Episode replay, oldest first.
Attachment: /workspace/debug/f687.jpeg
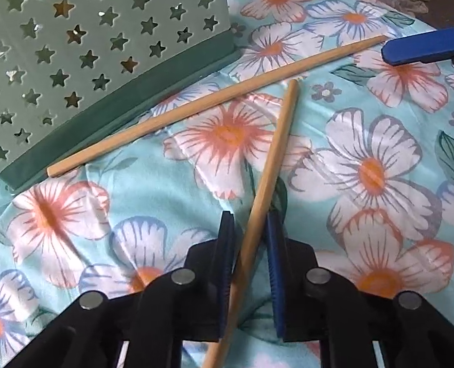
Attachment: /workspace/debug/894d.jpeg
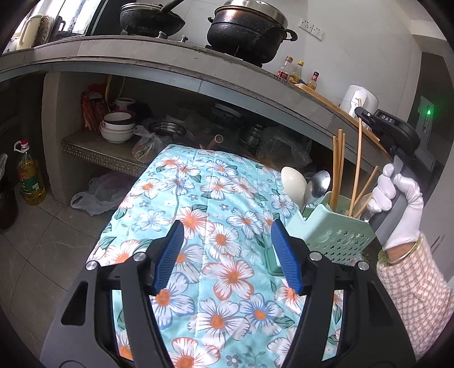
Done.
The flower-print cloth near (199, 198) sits 31 cm from the camera.
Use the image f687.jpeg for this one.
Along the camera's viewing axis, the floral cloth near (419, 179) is 11 cm out.
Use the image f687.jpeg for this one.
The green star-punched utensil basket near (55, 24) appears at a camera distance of 9 cm.
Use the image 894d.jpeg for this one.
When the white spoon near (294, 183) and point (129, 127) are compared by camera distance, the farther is point (129, 127).
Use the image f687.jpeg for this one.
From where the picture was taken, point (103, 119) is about 14 cm away.
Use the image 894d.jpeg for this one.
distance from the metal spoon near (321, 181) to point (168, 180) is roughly 27 cm
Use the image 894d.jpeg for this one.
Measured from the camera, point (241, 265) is 22 cm away.
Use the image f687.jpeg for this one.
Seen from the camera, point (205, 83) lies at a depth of 15 cm.
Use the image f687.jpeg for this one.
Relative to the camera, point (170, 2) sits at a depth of 12 cm.
